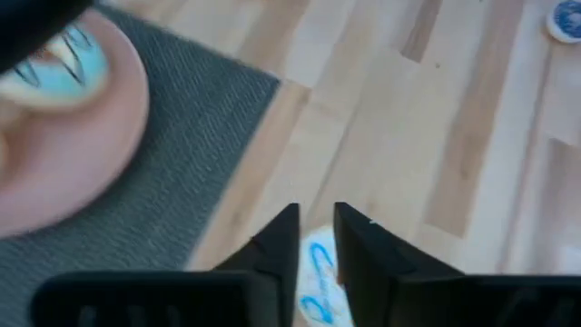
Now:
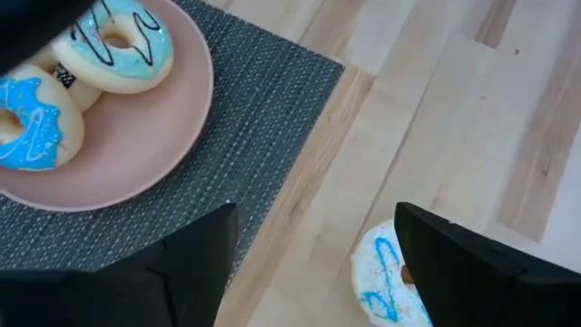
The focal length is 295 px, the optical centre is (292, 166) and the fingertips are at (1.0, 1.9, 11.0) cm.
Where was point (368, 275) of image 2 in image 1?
[304, 281]
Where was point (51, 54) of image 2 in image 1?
out of view
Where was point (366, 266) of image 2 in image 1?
[303, 272]
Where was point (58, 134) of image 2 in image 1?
out of view
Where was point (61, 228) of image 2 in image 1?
out of view
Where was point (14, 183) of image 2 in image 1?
out of view
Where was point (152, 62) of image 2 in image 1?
[84, 83]
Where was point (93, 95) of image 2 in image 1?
[18, 115]
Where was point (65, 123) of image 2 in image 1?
out of view
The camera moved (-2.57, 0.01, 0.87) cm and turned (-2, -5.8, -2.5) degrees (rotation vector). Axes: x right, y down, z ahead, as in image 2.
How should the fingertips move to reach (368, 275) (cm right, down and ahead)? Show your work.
Same point in image 1: (304, 281)
Lens distortion: small
With the camera's turn undone = (304, 281) rotated by (2, 5.8, 2.5) degrees = (329, 271)
Parallax in x = 329 - 368 = -39 px
Pixels from centre = 329 - 292 = 37 px
Depth = (focal length * move right - pixels from centre * move ahead) / parallax = (295 * (-2.57) - 37 * 0.87) / (-39) = (-758.15 - 32.19) / (-39) = -790.34 / (-39) = 20.3 cm
Right of the camera = (x - centre x) * depth / focal length = (368 - 292) * 20.3 / 295 = 5.2 cm
Down from the camera = (y - centre y) * depth / focal length = (275 - 166) * 20.3 / 295 = 7.5 cm
Offset = (right, down, depth) - fingertips = (5.2, 7.5, 20.3) - (1.0, 1.9, 11.0) = (4.2, 5.6, 9.3) cm
Between the fingers? no
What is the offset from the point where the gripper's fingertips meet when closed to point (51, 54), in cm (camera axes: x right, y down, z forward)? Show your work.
Same point in image 1: out of view, so can't triangulate
Depth ~ 21.2 cm
Right of the camera ~ -17.6 cm
Down from the camera ~ -8.2 cm
Offset = (right, down, depth) - fingertips = (-17.6, -8.2, 21.2) - (1.0, 1.9, 11.0) = (-18.6, -10.1, 10.2) cm
Between the fingers? no
